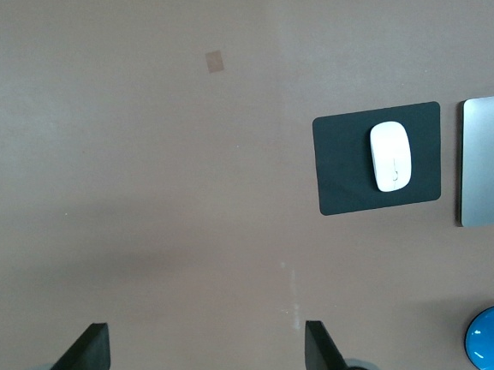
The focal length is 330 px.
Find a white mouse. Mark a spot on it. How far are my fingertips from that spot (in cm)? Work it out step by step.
Where the fingertips would meet: at (208, 327), depth ~ 16.4 cm
White mouse: at (391, 155), depth ~ 52.5 cm
Ahead = object depth - fingertip depth = 52.5 - 16.4 = 36.1 cm
Right of the fingertips ~ 26.8 cm
Down from the fingertips ~ -13.7 cm
Distance = sqrt(ahead**2 + right**2 + down**2) = sqrt(36.1**2 + 26.8**2 + (-13.7)**2) = 47.0 cm
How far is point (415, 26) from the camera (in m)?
0.496
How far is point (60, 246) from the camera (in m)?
0.564
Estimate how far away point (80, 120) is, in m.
0.518
